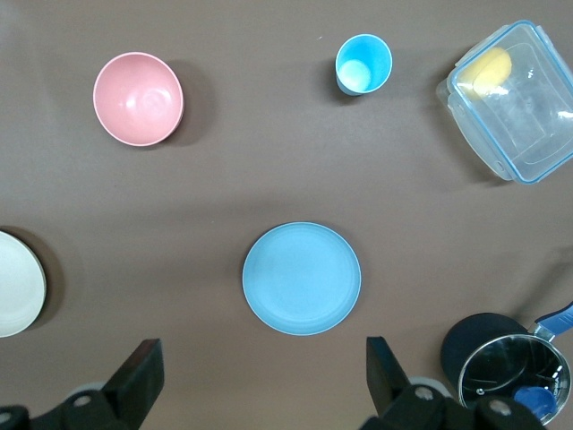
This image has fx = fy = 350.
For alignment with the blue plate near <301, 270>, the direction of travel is right.
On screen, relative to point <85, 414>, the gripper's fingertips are higher.
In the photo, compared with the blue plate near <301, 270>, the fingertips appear lower.
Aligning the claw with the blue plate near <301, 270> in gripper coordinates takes 3.7 cm right and 8.6 cm down.
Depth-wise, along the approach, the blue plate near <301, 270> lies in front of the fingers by 43.3 cm.
